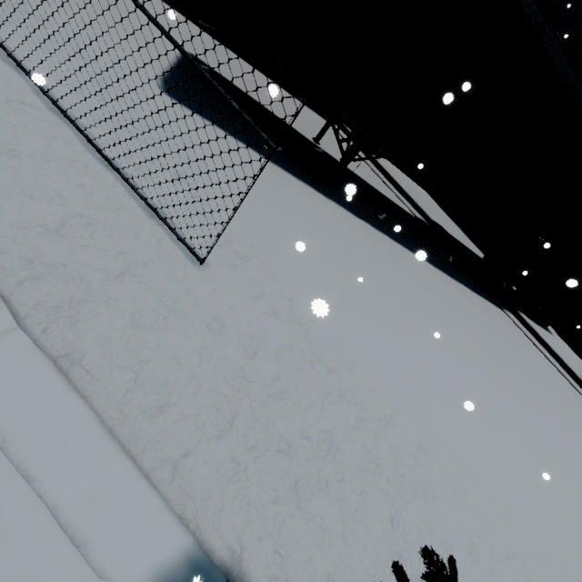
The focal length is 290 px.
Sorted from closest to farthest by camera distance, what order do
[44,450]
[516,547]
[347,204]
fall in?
1. [44,450]
2. [516,547]
3. [347,204]

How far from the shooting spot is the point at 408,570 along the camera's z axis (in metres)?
2.44

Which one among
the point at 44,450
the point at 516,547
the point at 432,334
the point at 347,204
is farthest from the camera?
the point at 347,204

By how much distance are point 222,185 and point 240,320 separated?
2.35 meters

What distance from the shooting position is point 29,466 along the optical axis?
140cm

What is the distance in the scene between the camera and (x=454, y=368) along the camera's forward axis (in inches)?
212

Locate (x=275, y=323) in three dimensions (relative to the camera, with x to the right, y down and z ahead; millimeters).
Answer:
(-173, 350, 3156)

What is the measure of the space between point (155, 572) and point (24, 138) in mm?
3460

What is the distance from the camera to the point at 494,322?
28.7ft

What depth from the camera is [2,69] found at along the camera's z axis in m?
2.92

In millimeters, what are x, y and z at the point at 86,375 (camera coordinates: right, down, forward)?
(-1325, 546, 1889)

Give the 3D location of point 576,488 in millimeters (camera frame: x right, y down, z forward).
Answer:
(5498, 3802, 5594)

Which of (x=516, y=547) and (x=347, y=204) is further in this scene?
(x=347, y=204)

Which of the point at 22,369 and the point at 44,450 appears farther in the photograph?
the point at 22,369

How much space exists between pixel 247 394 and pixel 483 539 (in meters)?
3.15

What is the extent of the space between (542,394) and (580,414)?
98.4 inches

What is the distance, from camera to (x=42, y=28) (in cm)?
365

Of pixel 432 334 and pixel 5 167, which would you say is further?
pixel 432 334

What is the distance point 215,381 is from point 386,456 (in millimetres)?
1976

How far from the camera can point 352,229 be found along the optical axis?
20.6 feet

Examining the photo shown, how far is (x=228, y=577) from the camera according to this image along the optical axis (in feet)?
5.74

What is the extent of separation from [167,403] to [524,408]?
7.45m

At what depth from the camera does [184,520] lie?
5.82 ft
